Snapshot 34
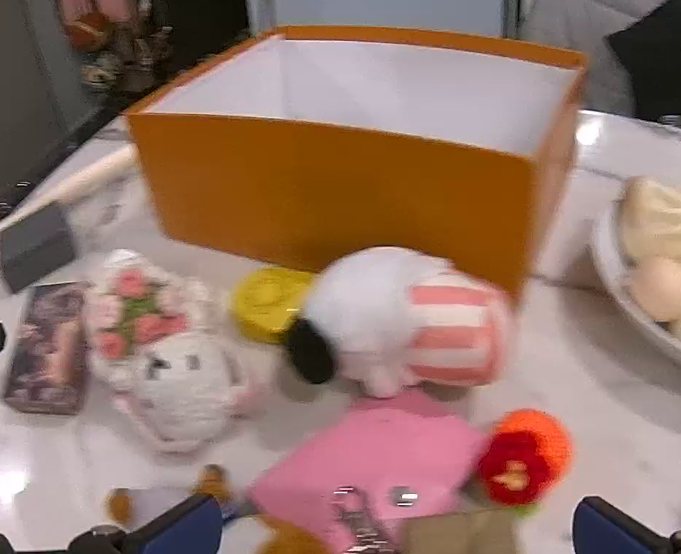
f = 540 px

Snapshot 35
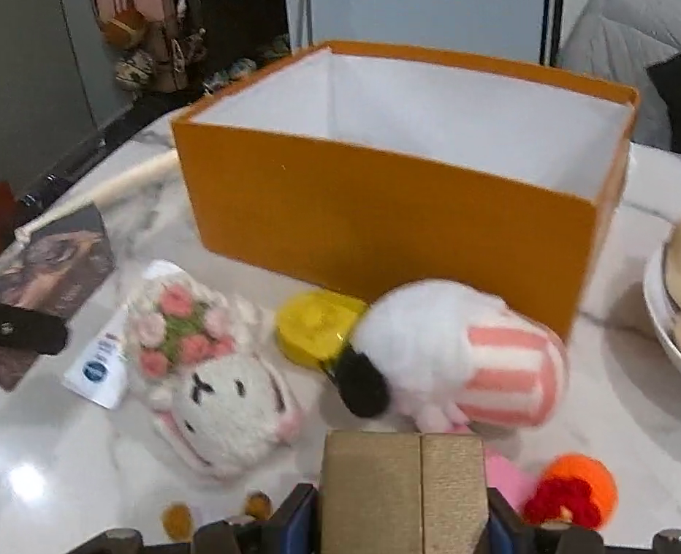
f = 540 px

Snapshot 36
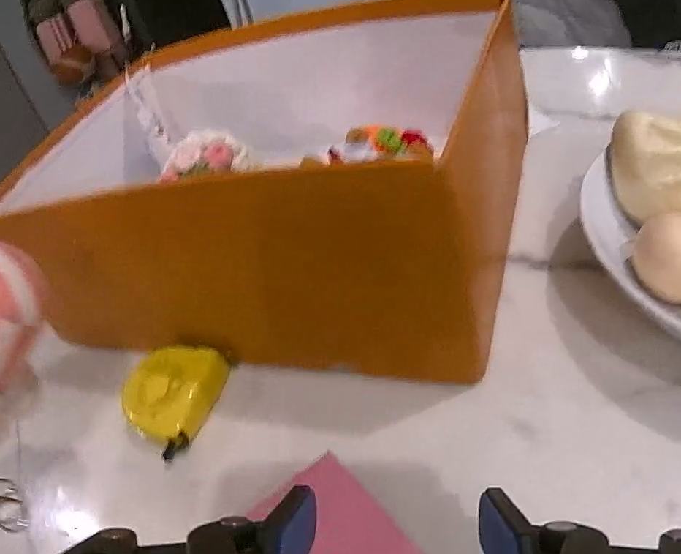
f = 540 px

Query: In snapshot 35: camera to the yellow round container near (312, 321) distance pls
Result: 33.8 cm
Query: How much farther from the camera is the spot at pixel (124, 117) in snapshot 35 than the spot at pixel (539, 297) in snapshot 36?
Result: 234.1 cm
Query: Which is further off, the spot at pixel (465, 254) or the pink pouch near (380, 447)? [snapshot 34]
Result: the spot at pixel (465, 254)
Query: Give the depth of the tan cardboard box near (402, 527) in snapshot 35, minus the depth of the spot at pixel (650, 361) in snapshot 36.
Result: -10.8 cm
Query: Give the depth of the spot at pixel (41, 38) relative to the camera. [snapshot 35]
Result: 210.8 cm
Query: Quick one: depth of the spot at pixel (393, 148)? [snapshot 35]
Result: 49.0 cm
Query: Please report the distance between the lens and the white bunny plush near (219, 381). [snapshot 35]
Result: 26.7 cm
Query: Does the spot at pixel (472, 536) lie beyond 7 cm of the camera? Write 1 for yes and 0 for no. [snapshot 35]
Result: 1
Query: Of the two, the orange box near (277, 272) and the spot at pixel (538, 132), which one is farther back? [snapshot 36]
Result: the spot at pixel (538, 132)
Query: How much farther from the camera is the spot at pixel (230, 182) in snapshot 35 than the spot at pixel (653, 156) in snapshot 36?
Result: 15.0 cm
